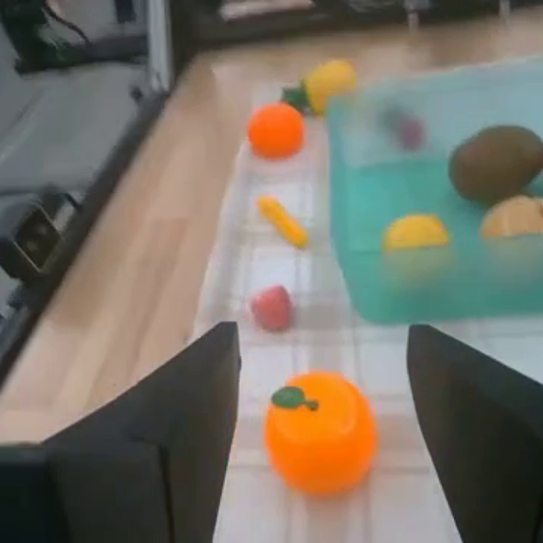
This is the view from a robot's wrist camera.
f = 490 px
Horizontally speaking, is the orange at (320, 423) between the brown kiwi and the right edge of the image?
no

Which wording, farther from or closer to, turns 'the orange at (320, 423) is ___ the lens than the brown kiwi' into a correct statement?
closer to

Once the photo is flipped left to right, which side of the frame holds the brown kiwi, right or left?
left

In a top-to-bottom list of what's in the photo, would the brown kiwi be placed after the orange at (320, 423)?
no

